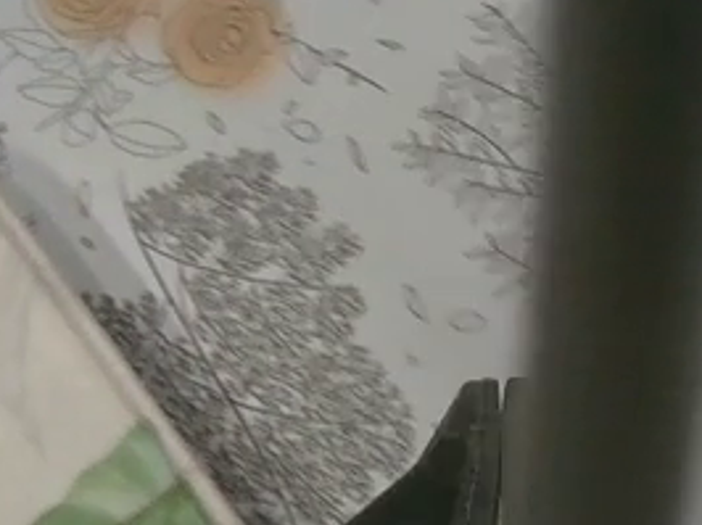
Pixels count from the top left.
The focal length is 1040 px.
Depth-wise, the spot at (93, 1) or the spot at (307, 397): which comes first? spot at (307, 397)
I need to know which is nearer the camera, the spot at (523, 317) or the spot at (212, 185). spot at (523, 317)
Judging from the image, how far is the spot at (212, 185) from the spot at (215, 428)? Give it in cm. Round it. 6
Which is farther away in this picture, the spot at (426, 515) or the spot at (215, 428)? spot at (215, 428)
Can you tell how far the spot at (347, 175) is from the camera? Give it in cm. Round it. 24
